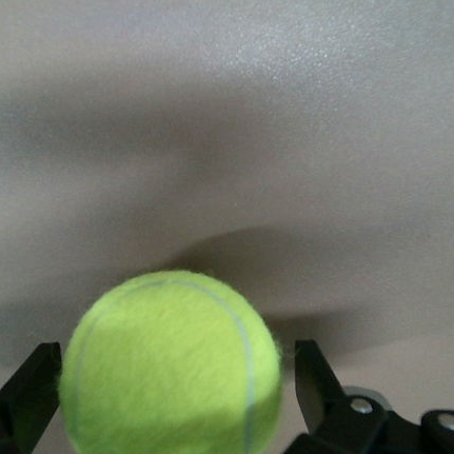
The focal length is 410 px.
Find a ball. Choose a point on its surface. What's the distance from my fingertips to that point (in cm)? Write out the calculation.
Where the fingertips would meet: at (178, 351), depth ≈ 16.4 cm
Ball: at (172, 361), depth ≈ 11.4 cm
Ahead = object depth − fingertip depth = 11.4 − 16.4 = -5.0 cm
Right of the fingertips ≈ 0.1 cm
Down from the fingertips ≈ -1.5 cm
Total distance = √(ahead² + right² + down²) = √((-5.0)² + 0.1² + (-1.5)²) = 5.2 cm
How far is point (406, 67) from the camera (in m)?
0.12
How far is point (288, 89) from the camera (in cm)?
12.7
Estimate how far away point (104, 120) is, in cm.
13.1
